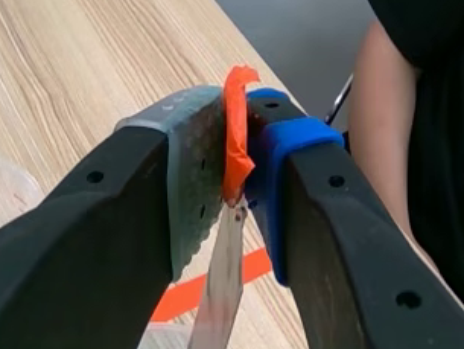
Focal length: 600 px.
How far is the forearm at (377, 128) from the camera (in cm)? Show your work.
Real size: about 7.3 cm
Endpoints: (350, 128), (409, 130)
Size in pixels = sqrt((409 - 350)^2 + (130 - 128)^2) = 59 px
Depth = focal length * real size / size in pixels = 600 * 7.3 / 59 = 74.2 cm
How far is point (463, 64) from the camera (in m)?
0.678
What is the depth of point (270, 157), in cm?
10.4
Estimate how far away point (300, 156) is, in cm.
9.8
